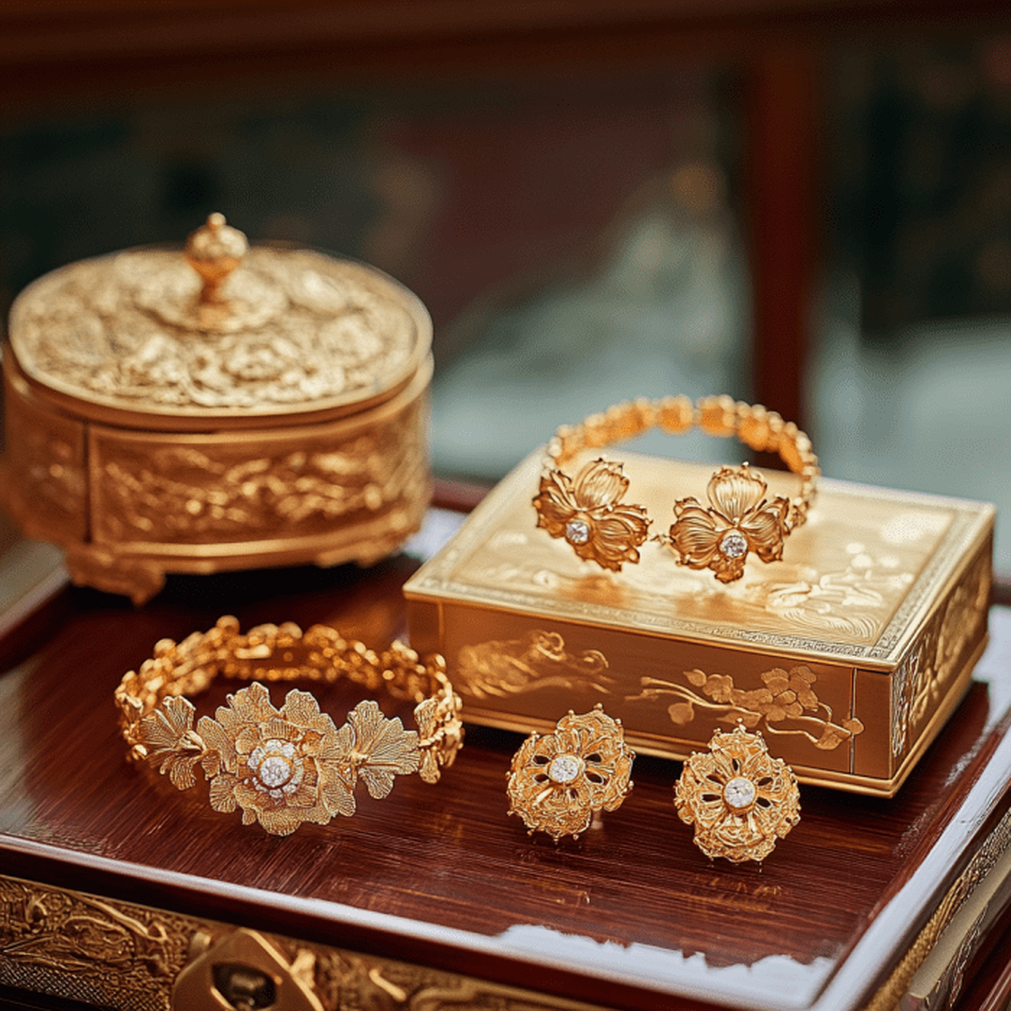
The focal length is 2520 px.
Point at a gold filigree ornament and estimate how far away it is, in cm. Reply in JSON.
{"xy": [295, 732], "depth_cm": 50.6}
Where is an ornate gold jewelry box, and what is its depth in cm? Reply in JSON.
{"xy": [717, 641], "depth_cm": 51.2}
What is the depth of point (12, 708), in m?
0.564
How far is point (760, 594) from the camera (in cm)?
53.1
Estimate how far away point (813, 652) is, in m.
0.506
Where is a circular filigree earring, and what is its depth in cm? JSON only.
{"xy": [737, 797], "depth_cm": 49.6}
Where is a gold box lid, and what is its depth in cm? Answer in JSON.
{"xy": [764, 610], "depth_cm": 52.4}
